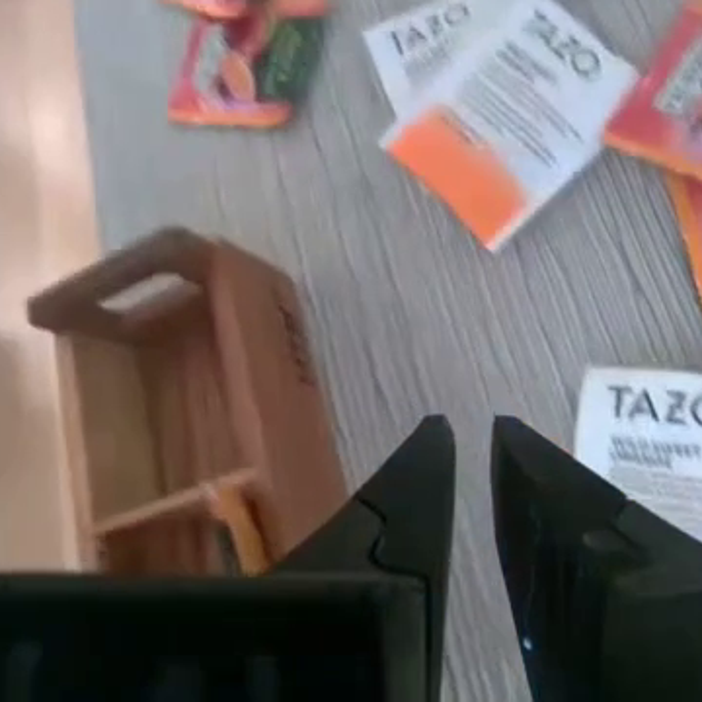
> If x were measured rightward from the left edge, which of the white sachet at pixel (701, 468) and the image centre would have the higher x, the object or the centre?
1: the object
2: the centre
1
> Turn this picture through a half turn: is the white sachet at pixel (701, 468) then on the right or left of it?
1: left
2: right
1
